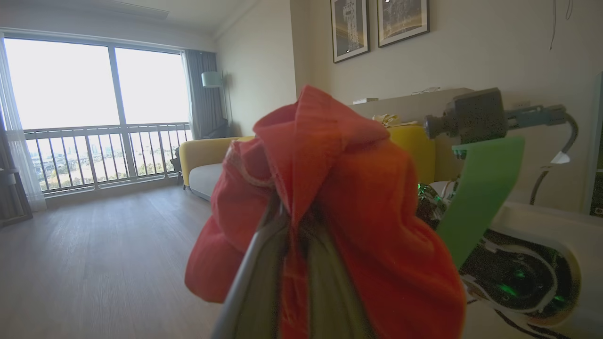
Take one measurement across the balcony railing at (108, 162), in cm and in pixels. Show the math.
Real size: about 76.3 cm
Edges: (107, 126), (110, 183)
Apparent size = sqrt((110 - 107)^2 + (183 - 126)^2) = 57 px
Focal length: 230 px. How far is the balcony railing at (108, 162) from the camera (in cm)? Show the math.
Distance = focal length * real size / apparent size = 230 * 76.3 / 57 = 307.9 cm
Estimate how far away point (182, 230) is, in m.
1.737
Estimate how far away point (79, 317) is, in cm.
88.6
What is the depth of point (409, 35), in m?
1.750
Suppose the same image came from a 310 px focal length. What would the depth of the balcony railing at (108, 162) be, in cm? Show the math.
Distance = focal length * real size / apparent size = 310 * 76.3 / 57 = 415.0 cm
